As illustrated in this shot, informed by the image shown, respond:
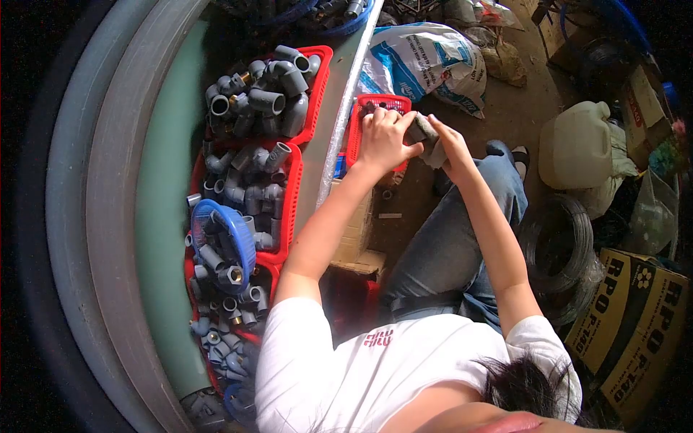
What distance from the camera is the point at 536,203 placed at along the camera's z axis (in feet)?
2.961

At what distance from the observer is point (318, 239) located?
0.348 metres

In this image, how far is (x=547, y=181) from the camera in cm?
86.4

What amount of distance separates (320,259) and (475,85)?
0.962 m

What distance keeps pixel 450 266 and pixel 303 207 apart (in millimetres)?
309

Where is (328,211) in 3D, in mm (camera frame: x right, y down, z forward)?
(-47, -17, 353)

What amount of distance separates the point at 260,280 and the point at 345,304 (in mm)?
470

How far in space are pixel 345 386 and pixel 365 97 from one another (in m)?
0.841

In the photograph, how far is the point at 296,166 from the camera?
333mm

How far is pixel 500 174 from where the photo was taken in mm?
352

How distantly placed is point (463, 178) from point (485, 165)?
8.6 cm

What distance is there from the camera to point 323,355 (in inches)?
8.65

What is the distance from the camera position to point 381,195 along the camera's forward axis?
3.429 feet

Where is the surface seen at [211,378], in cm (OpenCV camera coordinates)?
(-49.5, 52.7, 48.3)

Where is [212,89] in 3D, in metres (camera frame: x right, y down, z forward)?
(-0.306, -0.278, 0.327)

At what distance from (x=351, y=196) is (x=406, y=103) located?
56.5cm

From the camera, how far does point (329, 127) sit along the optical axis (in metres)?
0.383

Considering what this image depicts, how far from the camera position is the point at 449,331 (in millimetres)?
275
